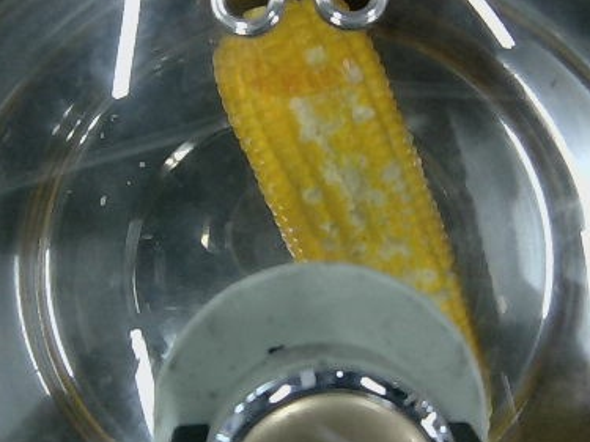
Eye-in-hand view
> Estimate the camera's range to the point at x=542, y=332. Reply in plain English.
Close to 26.7 cm.
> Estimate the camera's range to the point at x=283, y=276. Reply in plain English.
Close to 15.1 cm.
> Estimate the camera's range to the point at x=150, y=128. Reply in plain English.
Close to 25.2 cm.
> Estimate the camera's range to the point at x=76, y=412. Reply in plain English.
Close to 25.1 cm.
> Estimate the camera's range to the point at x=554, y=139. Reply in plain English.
Close to 23.3 cm.
